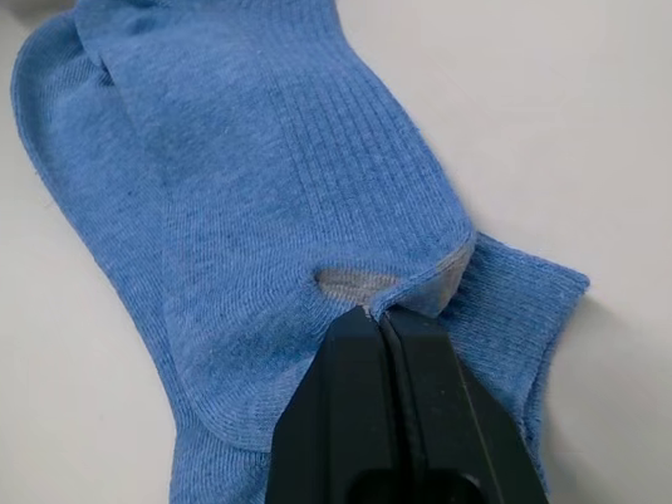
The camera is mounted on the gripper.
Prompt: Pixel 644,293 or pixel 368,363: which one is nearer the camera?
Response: pixel 368,363

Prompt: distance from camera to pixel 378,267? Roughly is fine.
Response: roughly 0.11 m

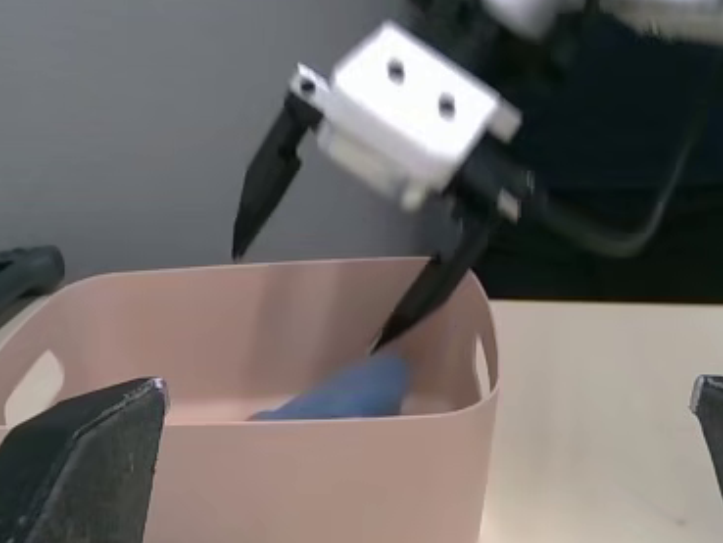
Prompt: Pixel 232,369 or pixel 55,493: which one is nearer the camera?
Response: pixel 55,493

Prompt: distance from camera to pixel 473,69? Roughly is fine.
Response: roughly 0.30 m

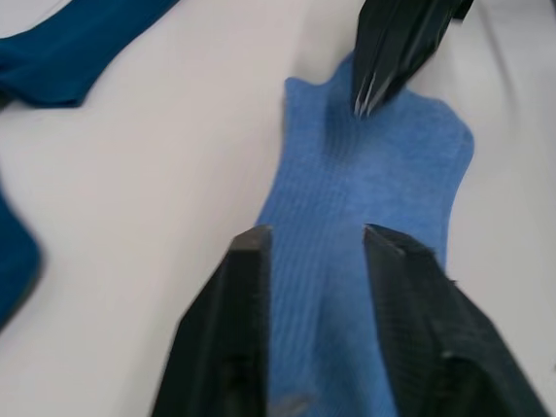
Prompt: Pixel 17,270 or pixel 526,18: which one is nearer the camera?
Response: pixel 17,270

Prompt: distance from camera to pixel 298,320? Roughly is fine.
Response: roughly 0.14 m

